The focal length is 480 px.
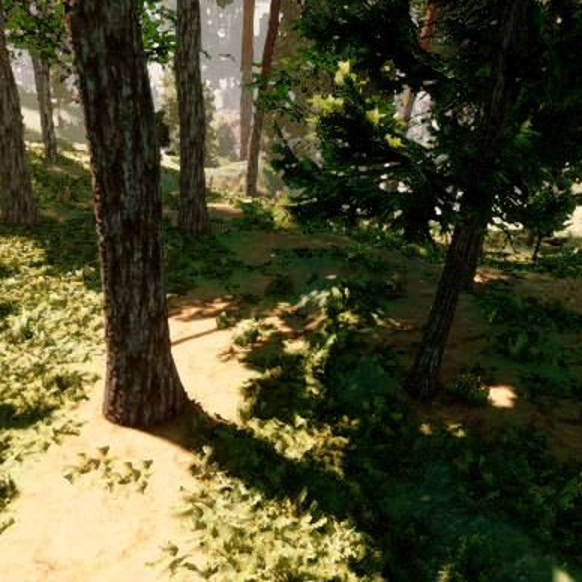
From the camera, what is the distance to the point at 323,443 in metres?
7.57

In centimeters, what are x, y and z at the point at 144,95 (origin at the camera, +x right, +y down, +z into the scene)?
(-188, -247, 648)

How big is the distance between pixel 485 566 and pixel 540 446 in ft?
8.54

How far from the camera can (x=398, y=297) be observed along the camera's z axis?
1344 centimetres

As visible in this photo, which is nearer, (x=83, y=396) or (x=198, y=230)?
(x=83, y=396)

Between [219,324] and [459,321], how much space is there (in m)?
6.00

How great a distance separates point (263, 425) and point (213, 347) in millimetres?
3168

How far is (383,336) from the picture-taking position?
1076cm

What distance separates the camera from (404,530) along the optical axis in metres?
5.91

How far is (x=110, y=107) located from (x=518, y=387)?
8034mm

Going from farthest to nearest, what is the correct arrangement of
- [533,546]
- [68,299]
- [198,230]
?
[198,230] → [68,299] → [533,546]

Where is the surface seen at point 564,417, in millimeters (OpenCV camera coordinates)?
(4607, 2163, 7916)

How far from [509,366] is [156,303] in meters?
7.09

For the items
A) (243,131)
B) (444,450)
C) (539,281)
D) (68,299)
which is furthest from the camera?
(243,131)

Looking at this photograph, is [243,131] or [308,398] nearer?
[308,398]

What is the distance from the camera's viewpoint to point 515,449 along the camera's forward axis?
688 cm

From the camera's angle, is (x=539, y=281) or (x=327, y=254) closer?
(x=327, y=254)

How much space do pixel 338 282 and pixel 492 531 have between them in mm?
8510

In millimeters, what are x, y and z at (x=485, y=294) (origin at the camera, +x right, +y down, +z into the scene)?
(5883, 189, 14645)

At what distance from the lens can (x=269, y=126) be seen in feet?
193

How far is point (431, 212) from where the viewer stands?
4.94 m

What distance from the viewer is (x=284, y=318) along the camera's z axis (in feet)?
40.4

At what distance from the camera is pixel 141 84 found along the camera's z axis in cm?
641
